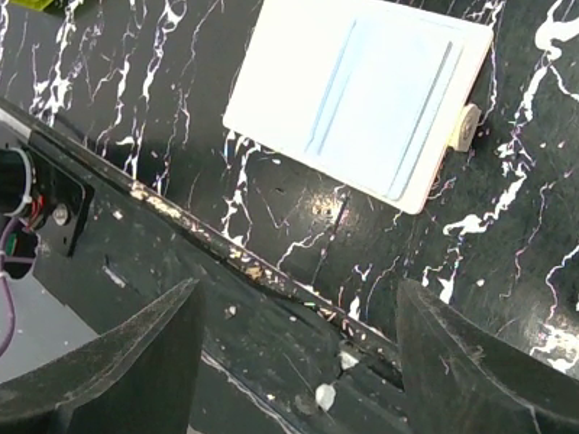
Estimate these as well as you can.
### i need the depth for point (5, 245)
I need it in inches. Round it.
approx. 22 in

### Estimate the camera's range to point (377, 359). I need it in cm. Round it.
approx. 33 cm

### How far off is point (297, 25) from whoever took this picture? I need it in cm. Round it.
approx. 36 cm

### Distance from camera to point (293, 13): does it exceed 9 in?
yes

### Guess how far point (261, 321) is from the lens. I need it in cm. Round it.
approx. 38 cm

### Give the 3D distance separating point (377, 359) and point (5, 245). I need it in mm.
approx. 397 mm

